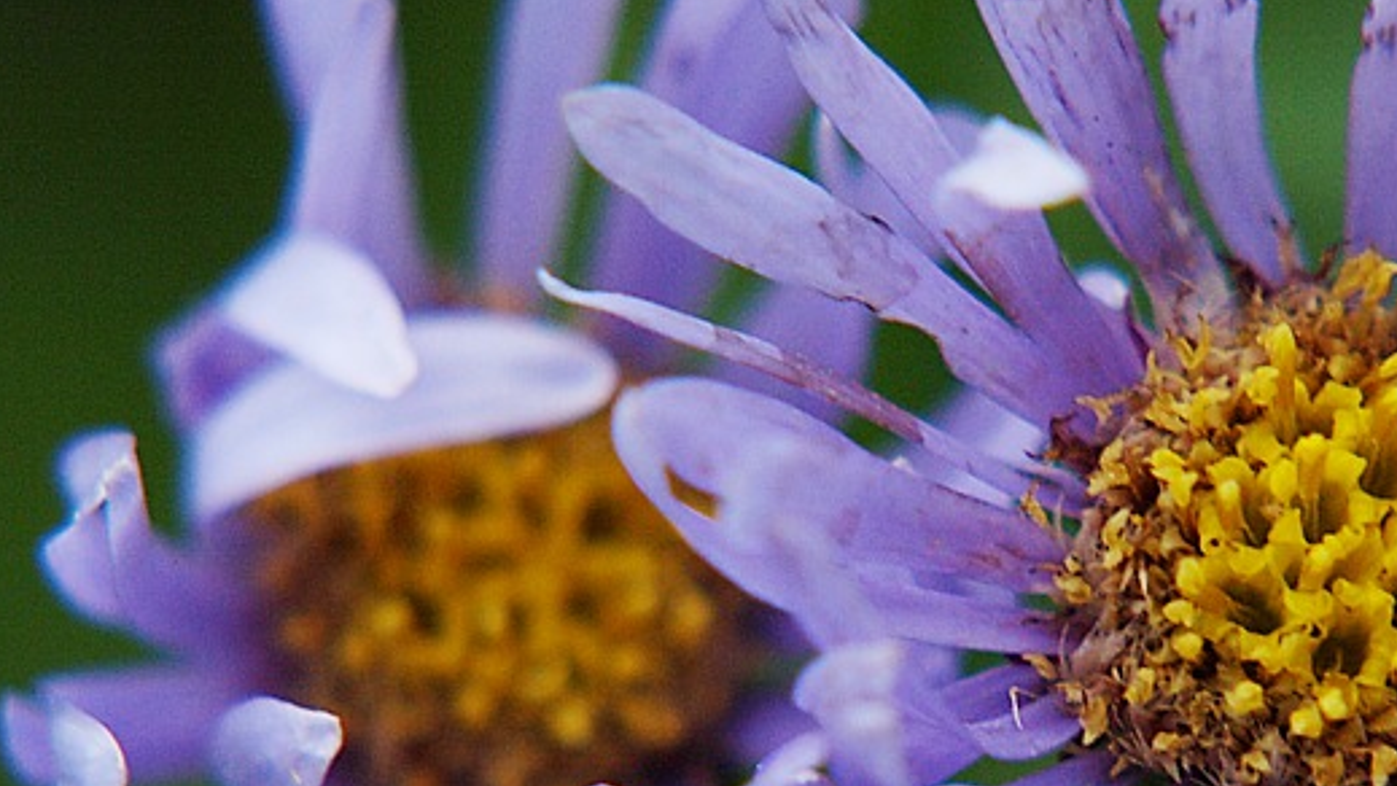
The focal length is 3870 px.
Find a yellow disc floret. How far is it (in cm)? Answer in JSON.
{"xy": [1347, 555], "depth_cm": 9.3}
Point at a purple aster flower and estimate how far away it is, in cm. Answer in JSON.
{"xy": [1336, 450], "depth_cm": 9.3}
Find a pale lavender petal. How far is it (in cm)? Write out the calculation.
Location: (800, 238)
Endpoints: (569, 103), (1059, 388)
Size in the image = sqrt((1059 - 569)^2 + (388 - 103)^2) = 567 px
True size: about 1.3 cm
Distance = focal length * true size / size in the image = 3870 * 1.3 / 567 = 8.9 cm
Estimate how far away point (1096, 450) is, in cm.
9.4
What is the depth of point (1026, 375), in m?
0.092
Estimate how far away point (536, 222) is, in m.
0.110
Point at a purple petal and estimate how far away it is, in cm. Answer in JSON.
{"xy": [924, 165], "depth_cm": 8.9}
